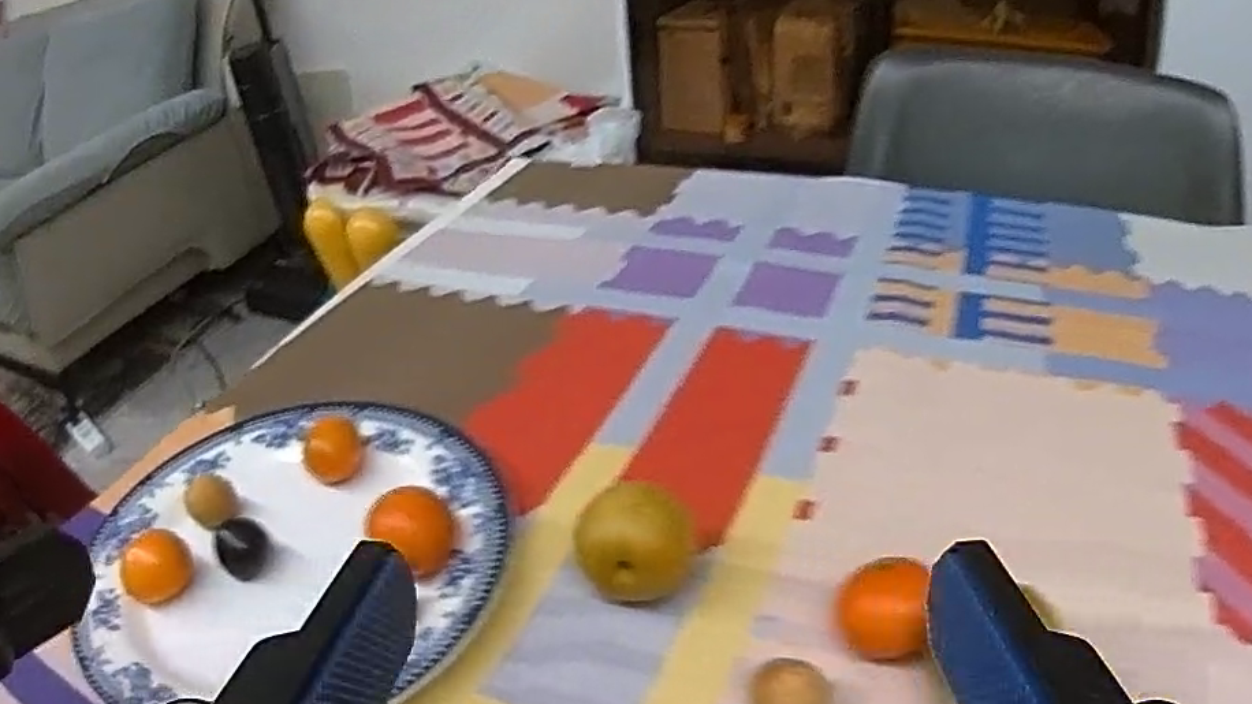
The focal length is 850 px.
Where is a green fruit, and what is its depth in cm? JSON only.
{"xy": [632, 536], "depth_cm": 31.2}
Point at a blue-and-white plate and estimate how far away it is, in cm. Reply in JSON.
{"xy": [138, 654], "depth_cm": 29.0}
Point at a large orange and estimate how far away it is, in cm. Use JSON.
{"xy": [882, 598], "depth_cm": 28.8}
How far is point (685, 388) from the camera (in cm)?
46.3
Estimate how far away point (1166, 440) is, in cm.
39.4
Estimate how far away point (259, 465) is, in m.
0.40
